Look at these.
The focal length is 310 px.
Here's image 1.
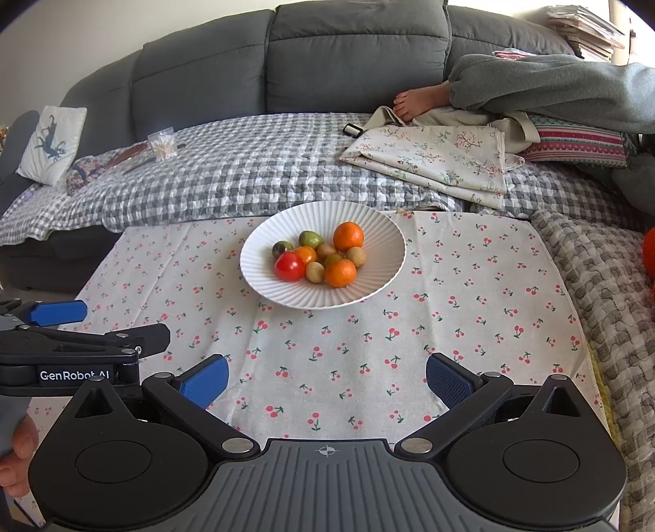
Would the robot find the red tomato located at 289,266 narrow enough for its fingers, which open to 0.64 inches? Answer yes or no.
no
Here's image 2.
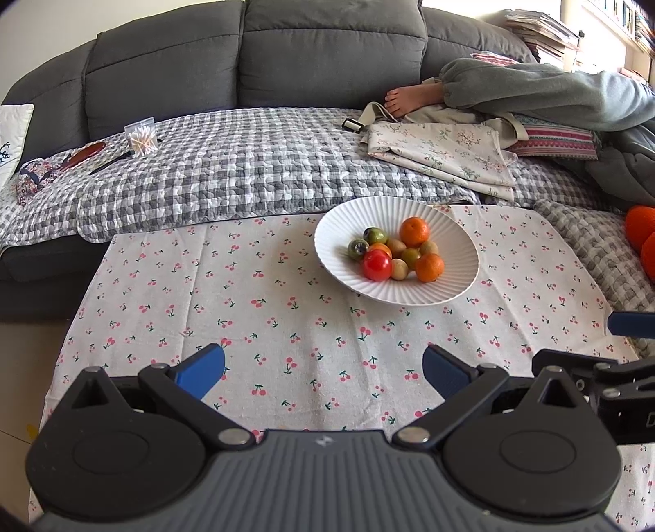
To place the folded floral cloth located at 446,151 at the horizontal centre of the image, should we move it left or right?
left
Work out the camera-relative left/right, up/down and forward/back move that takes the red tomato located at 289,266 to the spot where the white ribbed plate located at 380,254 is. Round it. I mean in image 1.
right 5 inches, up 1 inch and forward 1 inch
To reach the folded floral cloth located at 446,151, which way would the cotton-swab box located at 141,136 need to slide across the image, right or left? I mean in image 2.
right
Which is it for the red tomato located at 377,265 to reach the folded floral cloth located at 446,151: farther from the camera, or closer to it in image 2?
farther
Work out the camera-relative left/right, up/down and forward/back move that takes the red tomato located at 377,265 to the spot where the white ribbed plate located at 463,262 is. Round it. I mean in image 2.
right 5 inches, up 0 inches and forward 1 inch
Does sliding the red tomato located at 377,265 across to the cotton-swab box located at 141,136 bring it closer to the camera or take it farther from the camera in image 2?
farther
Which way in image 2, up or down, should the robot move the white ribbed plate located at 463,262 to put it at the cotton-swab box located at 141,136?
up
